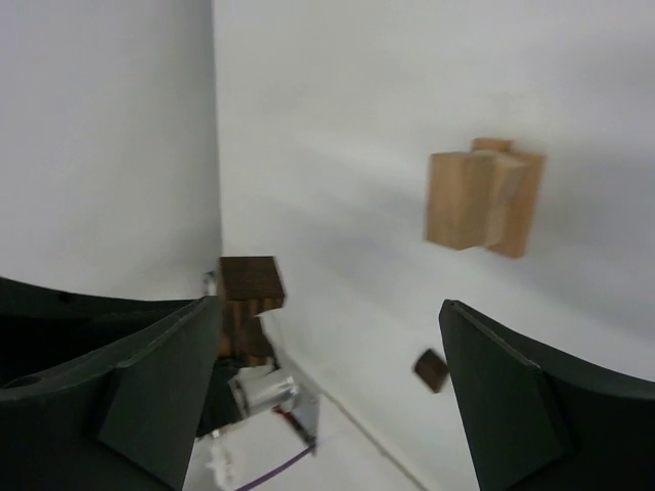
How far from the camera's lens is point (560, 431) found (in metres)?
0.071

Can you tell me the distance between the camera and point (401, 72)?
358mm

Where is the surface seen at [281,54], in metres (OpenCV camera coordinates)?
(-0.066, -0.245, 0.501)

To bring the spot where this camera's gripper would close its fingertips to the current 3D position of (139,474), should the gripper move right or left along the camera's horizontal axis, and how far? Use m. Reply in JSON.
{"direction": "left", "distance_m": 0.040}

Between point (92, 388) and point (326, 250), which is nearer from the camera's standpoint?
point (92, 388)

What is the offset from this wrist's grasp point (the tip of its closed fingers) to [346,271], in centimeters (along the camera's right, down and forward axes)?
(1.6, 0.3, 32.9)

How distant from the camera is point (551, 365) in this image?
83 millimetres

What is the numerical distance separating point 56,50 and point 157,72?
145 mm

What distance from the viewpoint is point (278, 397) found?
2.019ft

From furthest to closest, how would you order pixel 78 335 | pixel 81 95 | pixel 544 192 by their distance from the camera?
pixel 81 95
pixel 544 192
pixel 78 335

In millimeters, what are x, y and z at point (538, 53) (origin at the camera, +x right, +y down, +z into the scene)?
(136, -131, 265)

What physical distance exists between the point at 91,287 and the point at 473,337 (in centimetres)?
82.1

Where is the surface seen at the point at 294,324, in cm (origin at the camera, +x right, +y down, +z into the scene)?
(-6.1, 11.1, 60.3)

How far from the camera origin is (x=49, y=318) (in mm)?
193

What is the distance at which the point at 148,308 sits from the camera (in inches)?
8.51

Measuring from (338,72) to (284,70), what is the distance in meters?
0.110

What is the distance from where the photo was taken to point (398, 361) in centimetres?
43.4

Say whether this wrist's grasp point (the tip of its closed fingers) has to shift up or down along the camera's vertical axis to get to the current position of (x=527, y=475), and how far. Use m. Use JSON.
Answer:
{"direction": "down", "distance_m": 0.025}

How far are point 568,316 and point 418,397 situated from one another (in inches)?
7.53

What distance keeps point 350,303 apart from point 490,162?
0.892ft

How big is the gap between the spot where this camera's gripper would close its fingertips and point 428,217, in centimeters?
14.6

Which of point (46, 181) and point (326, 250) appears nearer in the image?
point (326, 250)

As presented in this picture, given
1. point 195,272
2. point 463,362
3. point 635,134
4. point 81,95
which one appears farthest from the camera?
point 195,272

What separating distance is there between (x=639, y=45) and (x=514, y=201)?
10.9 centimetres

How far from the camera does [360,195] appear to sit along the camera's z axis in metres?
0.432

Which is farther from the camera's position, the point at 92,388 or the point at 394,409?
the point at 394,409

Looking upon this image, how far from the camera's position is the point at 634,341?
0.252 metres
